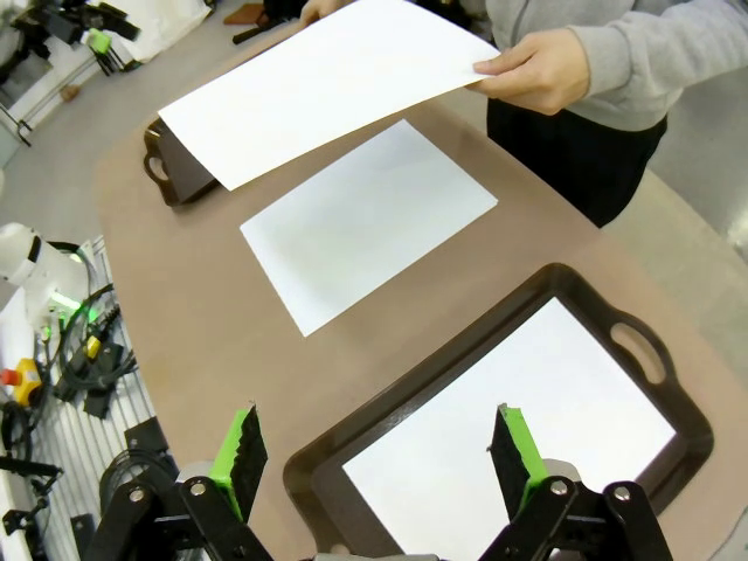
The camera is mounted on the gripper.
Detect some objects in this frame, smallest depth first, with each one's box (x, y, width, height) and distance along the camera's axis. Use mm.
dark brown tray: [284, 264, 430, 292]; 416 mm
dark brown tray: [144, 119, 76, 88]; 658 mm

